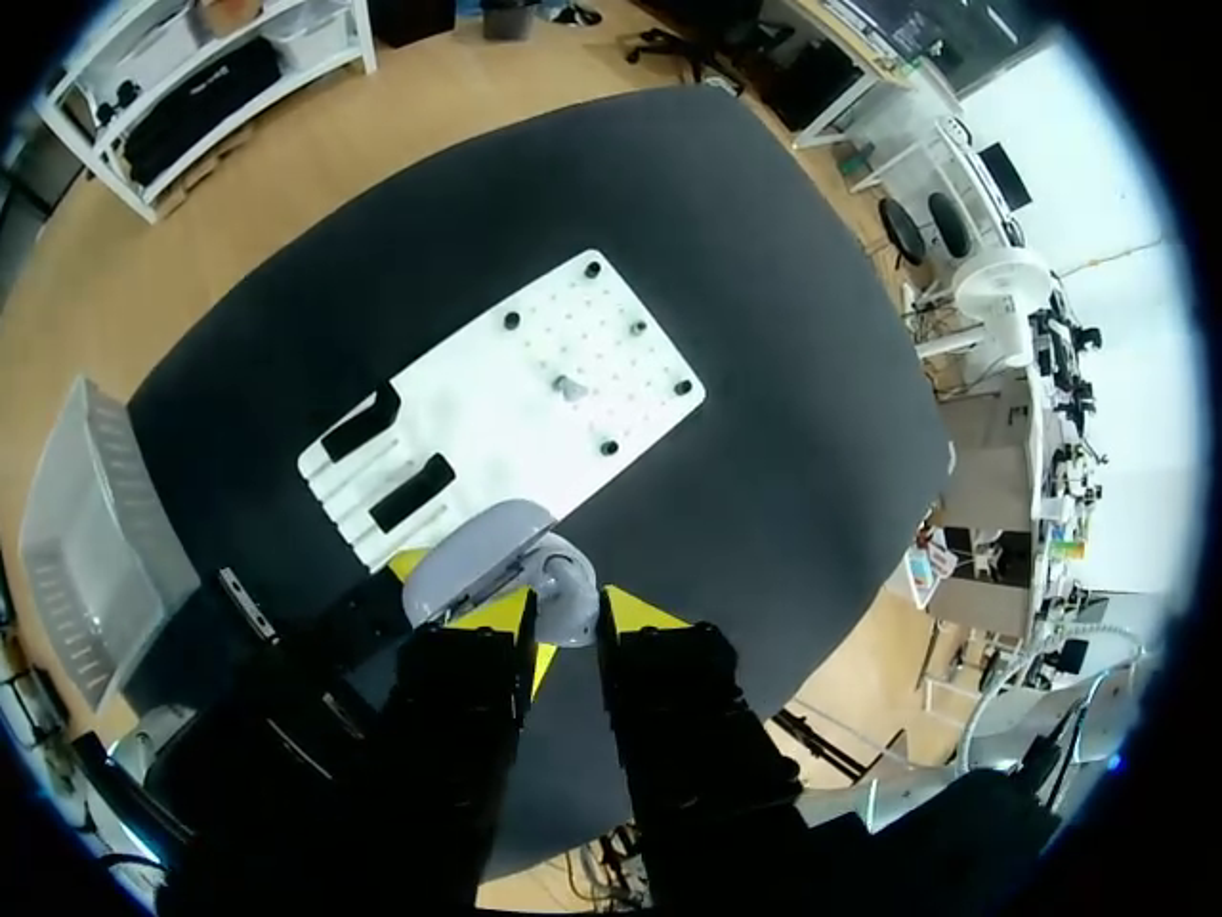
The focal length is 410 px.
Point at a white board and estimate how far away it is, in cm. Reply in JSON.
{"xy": [518, 402], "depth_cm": 29.3}
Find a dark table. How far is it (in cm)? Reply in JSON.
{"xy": [764, 251], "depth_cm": 36.6}
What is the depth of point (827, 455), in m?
0.37
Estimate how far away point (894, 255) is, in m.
1.49
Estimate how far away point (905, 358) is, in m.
0.42
